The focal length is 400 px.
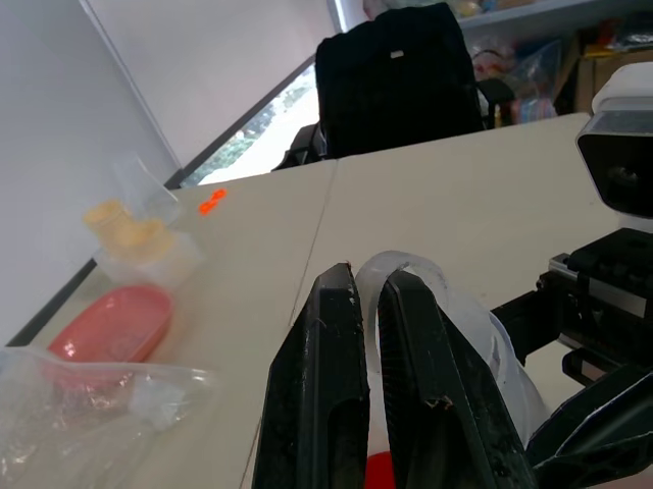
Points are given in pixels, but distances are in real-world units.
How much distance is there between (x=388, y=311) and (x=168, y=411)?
34.9cm

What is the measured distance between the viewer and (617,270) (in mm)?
129

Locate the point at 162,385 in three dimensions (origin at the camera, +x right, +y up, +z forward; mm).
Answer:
(-149, -128, 364)

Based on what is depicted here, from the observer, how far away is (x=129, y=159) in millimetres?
653

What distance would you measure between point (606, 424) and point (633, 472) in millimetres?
11

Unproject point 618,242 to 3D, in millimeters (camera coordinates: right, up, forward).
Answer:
(103, 1, 139)

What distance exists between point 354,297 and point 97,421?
1.244 feet

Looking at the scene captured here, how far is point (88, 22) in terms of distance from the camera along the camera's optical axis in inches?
31.69

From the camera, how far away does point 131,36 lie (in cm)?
89.2

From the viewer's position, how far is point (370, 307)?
0.097 meters

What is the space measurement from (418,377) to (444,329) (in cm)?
1.3

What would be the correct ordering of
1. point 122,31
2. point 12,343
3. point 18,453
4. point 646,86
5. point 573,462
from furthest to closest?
point 122,31
point 12,343
point 18,453
point 646,86
point 573,462

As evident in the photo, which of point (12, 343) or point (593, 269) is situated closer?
point (593, 269)

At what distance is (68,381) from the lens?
36.7 centimetres

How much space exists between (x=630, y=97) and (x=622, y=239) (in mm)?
48

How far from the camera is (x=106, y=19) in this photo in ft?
2.772

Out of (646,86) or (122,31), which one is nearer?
(646,86)

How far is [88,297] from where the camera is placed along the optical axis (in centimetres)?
61.0

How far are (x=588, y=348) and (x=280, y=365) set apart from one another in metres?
0.131

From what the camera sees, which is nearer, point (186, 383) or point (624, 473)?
point (624, 473)

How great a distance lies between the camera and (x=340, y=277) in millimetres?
85

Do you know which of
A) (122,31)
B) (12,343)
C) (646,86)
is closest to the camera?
(646,86)

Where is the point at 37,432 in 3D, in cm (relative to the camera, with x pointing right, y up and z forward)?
(-25.5, -16.6, 35.0)
